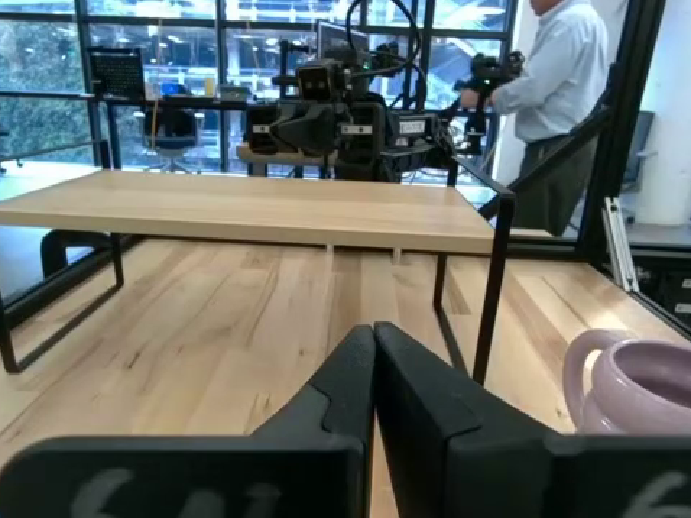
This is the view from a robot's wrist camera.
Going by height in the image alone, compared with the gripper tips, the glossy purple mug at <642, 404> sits lower.
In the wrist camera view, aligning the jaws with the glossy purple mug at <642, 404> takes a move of 14.8 centimeters right and 9.1 centimeters down.
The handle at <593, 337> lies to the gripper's right.
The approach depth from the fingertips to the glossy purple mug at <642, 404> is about 9.9 centimeters.
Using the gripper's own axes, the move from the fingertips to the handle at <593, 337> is 17.6 centimeters right, 10.6 centimeters down and 19.4 centimeters forward.
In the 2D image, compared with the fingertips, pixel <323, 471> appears lower.
